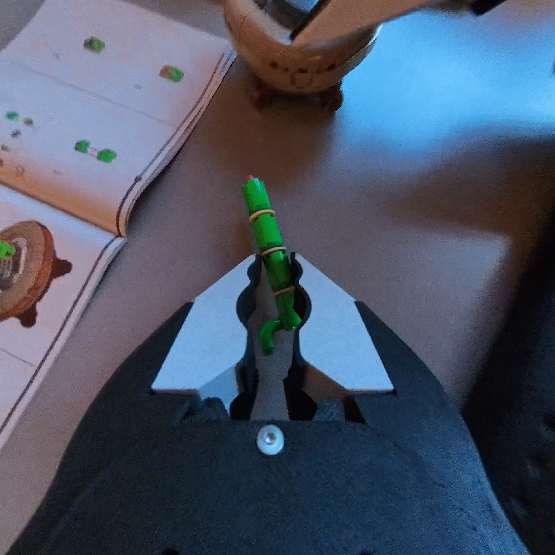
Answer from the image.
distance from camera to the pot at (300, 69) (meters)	0.14
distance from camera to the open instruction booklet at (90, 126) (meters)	0.18
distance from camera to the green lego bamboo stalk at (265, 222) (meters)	0.15
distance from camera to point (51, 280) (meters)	0.16
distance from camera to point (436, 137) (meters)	0.19
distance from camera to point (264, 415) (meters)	0.15
